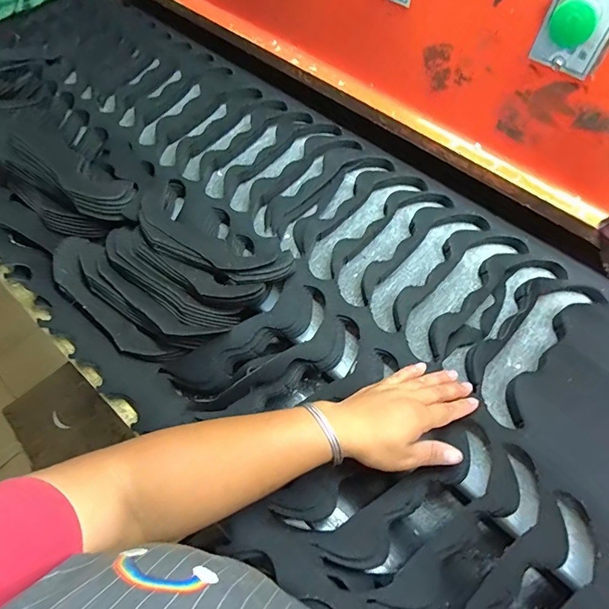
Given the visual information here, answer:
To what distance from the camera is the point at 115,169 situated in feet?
1.996

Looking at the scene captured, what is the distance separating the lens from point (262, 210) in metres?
0.629

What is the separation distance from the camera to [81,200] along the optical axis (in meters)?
0.559

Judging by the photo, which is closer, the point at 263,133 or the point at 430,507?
the point at 430,507

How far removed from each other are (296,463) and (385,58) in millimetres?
526

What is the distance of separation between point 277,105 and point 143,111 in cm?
23.3

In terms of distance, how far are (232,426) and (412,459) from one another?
6.96 inches

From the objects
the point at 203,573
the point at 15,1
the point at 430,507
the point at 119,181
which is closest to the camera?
the point at 203,573

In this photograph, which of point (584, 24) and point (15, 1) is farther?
point (15, 1)

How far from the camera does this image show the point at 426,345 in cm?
52.5

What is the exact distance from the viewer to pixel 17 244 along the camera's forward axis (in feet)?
1.877

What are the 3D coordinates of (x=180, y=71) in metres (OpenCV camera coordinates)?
(-0.224, -0.420, 0.762)

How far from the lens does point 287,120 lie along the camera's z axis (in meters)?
0.693

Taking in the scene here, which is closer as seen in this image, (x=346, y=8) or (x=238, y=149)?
(x=346, y=8)

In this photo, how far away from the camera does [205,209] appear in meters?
0.614

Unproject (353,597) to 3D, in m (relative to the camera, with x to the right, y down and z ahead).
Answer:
(0.042, 0.250, 0.360)

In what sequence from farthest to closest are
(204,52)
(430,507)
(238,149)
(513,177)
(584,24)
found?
1. (204,52)
2. (238,149)
3. (513,177)
4. (430,507)
5. (584,24)

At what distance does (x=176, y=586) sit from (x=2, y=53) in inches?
37.00

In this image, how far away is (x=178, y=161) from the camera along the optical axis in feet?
2.199

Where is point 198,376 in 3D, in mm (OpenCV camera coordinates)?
(-125, 85, 496)

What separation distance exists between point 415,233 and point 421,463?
12.00 inches

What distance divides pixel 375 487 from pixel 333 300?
222 millimetres

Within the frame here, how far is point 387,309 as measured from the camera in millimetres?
551
